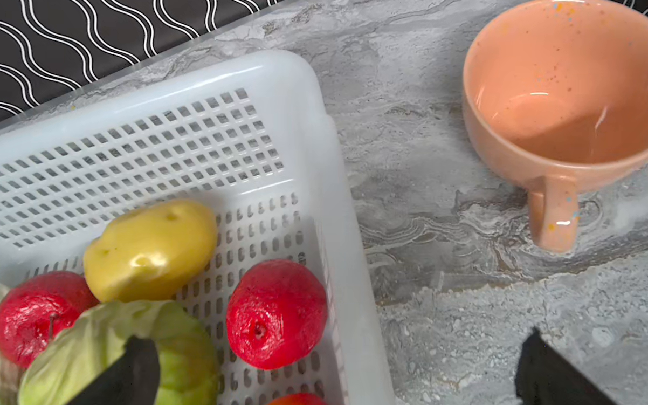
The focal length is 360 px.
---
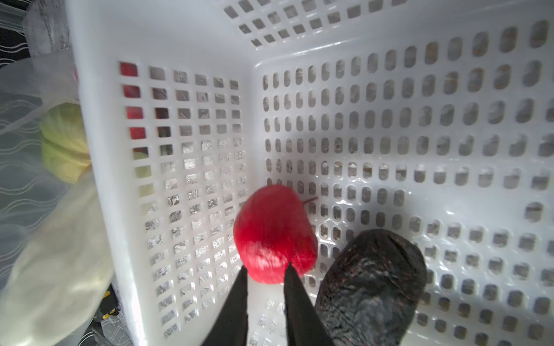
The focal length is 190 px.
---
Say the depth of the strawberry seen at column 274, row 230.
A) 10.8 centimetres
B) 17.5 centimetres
A) 10.8 centimetres
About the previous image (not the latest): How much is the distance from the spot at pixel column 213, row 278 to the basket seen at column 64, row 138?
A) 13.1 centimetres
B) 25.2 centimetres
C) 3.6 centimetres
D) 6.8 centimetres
A) 13.1 centimetres
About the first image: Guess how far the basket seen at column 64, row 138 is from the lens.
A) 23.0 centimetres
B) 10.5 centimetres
A) 23.0 centimetres
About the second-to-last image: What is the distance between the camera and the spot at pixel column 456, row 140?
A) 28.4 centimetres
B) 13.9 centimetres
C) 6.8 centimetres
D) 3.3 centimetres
A) 28.4 centimetres
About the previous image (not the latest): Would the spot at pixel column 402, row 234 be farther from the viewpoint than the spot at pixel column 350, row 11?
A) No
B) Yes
A) No
